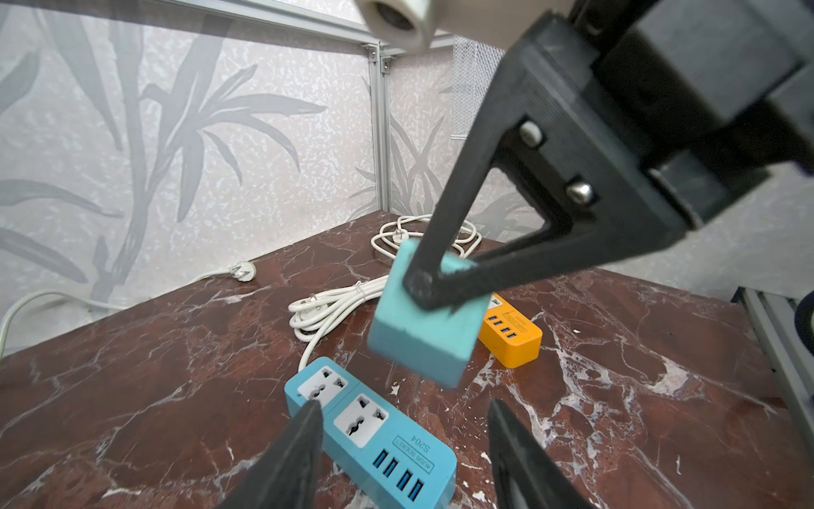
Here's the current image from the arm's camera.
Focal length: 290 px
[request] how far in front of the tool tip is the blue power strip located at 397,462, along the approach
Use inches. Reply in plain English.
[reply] The approach-axis offset between the TCP and the blue power strip located at 397,462 is 2.3 in.
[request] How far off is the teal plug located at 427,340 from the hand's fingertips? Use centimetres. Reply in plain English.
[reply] Right now, the teal plug located at 427,340 is 2.5 cm from the gripper tips.
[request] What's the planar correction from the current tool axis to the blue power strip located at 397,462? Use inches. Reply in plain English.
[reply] The in-plane displacement from the gripper axis to the blue power strip located at 397,462 amounts to 0.2 in to the left and 5.2 in down.
